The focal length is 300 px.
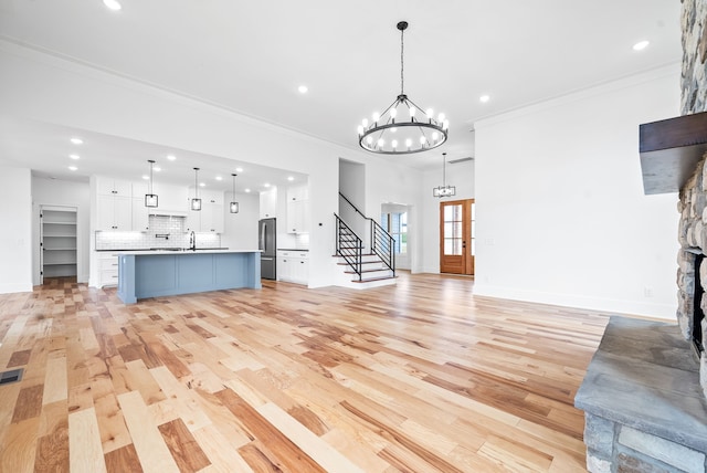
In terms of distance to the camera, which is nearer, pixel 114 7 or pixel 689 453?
pixel 689 453

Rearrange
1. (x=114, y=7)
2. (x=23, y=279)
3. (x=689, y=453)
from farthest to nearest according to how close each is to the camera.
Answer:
(x=23, y=279) > (x=114, y=7) > (x=689, y=453)

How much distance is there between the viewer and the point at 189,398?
2088mm

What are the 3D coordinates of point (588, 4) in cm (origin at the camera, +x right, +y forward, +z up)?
(245, 314, 241)

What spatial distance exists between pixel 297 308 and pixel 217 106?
12.5 feet

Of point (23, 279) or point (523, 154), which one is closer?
point (523, 154)

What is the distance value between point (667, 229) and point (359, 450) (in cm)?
523

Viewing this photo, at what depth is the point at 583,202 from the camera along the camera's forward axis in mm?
4840

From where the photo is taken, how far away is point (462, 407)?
200cm

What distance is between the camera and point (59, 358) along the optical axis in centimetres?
279

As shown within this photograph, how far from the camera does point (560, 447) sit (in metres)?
1.60

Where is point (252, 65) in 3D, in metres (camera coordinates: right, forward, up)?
(-1.41, 4.21, 2.38)

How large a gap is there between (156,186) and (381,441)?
919 cm

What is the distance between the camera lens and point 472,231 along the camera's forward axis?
9344mm

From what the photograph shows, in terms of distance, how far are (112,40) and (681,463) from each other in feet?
19.0

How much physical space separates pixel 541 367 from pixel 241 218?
9.78m

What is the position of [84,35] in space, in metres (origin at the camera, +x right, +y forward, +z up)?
(-3.17, 3.56, 2.36)

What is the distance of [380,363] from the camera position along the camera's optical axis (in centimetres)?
270

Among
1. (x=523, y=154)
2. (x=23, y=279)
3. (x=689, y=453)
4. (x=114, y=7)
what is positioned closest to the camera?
(x=689, y=453)

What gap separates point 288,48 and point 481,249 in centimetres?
476

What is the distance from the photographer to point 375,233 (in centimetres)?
852

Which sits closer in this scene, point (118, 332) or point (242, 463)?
point (242, 463)

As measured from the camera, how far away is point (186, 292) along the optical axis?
622 cm
